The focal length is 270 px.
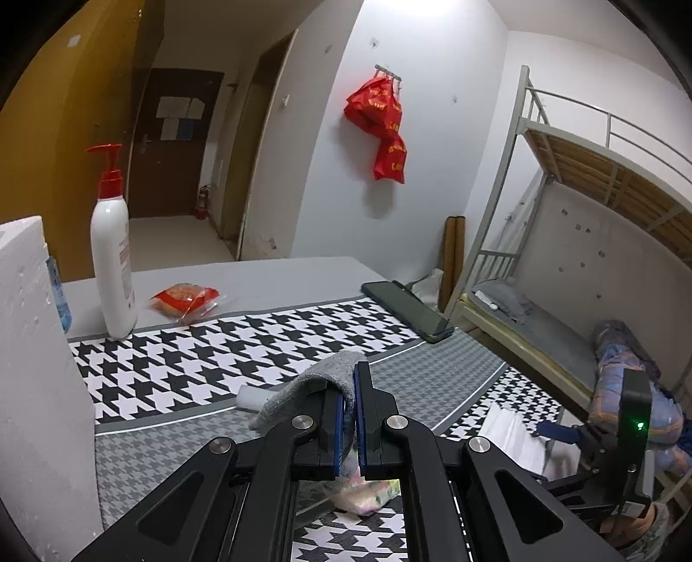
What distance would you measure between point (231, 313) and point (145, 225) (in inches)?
128.77

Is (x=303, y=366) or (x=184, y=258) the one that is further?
(x=184, y=258)

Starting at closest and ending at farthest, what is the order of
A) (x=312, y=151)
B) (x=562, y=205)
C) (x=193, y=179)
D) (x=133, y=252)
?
1. (x=312, y=151)
2. (x=562, y=205)
3. (x=133, y=252)
4. (x=193, y=179)

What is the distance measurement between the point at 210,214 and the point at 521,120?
3308 millimetres

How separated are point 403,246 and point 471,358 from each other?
1617mm

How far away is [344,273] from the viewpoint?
513 millimetres

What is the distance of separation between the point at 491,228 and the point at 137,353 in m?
2.41

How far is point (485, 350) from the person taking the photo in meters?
0.39

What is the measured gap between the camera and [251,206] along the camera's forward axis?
1.79m

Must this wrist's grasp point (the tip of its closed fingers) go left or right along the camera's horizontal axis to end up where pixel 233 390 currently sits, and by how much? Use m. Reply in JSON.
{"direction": "left", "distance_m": 0.103}

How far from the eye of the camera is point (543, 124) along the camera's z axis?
78.8cm

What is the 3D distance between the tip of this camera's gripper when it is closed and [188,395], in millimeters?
157

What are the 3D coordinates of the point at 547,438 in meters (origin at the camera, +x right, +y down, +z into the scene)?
(0.249, 0.172, 0.230)

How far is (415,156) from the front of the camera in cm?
150.3

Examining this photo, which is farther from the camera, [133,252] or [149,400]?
[133,252]

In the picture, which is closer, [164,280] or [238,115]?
[164,280]

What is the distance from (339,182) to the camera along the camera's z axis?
1299 mm

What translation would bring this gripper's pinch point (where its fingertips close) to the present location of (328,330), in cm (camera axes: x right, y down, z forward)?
(-2.5, 0.2, 20.4)

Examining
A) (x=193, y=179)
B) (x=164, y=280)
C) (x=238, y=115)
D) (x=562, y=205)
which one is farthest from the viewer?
(x=193, y=179)

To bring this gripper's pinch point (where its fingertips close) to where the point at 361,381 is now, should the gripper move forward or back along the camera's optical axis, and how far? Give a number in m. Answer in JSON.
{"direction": "back", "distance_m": 0.033}

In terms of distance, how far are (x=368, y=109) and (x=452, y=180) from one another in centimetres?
110.0

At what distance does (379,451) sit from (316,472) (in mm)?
19

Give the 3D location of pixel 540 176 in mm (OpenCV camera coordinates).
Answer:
(1547, -1002, 1552)

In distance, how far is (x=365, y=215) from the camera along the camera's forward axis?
1.53m

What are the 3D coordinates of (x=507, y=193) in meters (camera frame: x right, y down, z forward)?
(1.345, -0.915, 1.829)

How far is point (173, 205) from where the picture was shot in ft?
9.29

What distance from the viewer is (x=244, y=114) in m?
1.94
